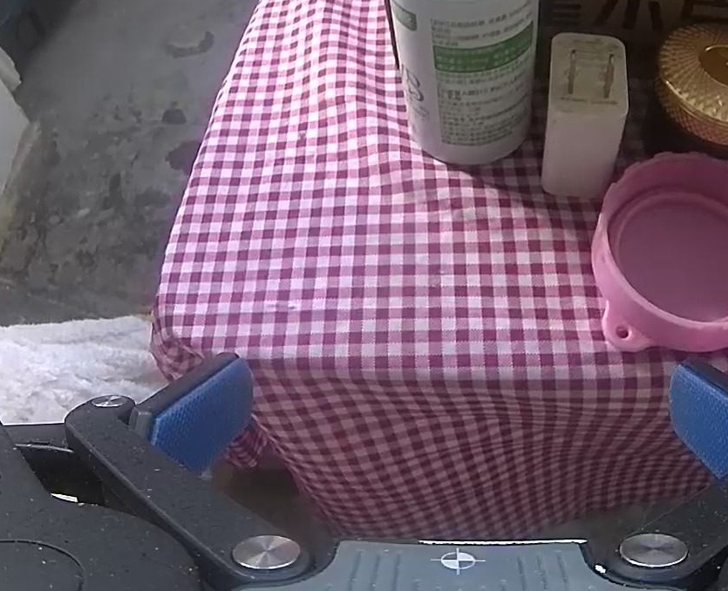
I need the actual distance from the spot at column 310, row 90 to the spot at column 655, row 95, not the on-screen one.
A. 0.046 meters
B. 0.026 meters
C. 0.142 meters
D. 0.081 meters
C
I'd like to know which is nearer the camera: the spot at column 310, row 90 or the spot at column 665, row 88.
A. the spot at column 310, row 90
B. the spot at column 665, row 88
B
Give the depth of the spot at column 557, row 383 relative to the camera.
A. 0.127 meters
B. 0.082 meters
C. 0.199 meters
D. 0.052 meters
C
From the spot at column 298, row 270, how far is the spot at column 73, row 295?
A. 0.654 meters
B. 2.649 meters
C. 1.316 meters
A
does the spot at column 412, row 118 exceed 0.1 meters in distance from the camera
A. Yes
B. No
A
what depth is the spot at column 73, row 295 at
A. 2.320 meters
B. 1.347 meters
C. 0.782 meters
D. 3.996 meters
C
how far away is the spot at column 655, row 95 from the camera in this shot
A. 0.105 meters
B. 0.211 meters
B
